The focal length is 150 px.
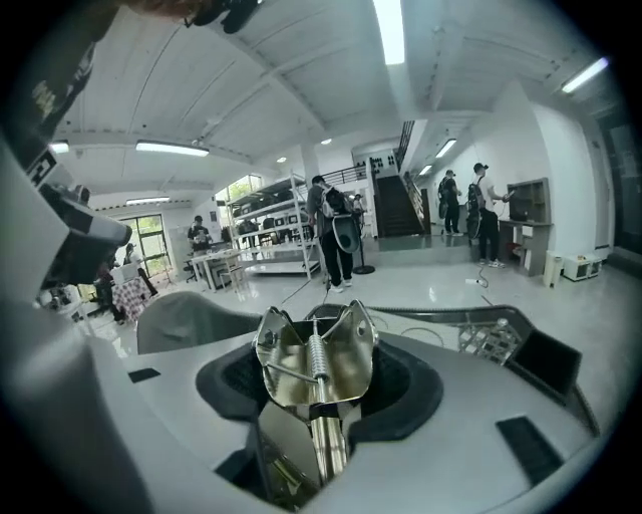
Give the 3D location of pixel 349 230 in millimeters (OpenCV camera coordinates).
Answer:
(385, -273, 1785)

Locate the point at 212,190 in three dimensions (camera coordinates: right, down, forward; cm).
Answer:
(-325.2, -193.9, 392.2)

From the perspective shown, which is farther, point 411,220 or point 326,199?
point 411,220

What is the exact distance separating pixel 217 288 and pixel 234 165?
2962 millimetres

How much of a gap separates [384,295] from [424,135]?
3423 millimetres

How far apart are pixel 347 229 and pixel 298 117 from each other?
2.192 metres

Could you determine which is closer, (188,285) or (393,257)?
(393,257)

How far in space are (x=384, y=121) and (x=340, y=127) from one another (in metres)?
0.794

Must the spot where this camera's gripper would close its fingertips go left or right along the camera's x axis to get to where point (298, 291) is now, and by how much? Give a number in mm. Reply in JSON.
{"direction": "left", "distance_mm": 287}

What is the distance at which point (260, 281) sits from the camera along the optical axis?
9.852 feet

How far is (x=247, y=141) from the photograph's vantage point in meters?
2.443

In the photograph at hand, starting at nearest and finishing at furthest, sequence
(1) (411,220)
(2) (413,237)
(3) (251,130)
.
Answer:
(3) (251,130) < (2) (413,237) < (1) (411,220)

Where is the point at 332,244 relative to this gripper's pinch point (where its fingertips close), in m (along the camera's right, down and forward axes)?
(0.192, -0.160, 1.753)

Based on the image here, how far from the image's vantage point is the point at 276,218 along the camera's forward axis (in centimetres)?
287.5

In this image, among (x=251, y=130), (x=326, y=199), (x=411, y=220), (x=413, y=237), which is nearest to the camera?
(x=326, y=199)

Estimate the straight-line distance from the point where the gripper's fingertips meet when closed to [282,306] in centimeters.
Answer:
194.6

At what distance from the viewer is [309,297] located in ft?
6.604

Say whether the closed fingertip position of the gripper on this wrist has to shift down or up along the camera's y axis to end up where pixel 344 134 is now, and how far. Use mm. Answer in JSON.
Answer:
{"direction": "up", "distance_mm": 2223}

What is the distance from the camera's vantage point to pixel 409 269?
2263mm

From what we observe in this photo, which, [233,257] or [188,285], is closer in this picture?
[233,257]

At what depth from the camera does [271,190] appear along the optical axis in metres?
2.884

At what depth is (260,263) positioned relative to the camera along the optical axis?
407.6cm

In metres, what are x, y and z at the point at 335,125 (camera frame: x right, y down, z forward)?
(0.334, -2.354, 2.308)

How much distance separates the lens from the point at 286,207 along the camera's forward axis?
115.18 inches

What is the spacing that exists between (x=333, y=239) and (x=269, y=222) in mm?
1687

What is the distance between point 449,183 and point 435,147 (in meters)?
1.544

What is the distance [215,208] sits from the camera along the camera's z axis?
18.889 feet
